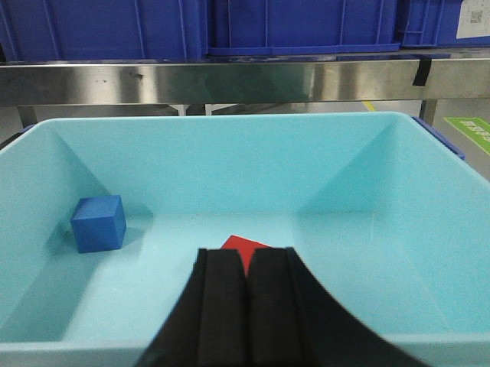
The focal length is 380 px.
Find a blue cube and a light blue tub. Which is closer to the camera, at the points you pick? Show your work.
Blue cube: at (99, 223), depth ≈ 30.7 cm
Light blue tub: at (429, 192), depth ≈ 27.5 cm
Depths: 27.5 < 30.7
Closer to the camera: light blue tub
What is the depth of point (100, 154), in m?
0.34
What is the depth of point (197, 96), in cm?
55.2
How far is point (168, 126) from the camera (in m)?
0.33
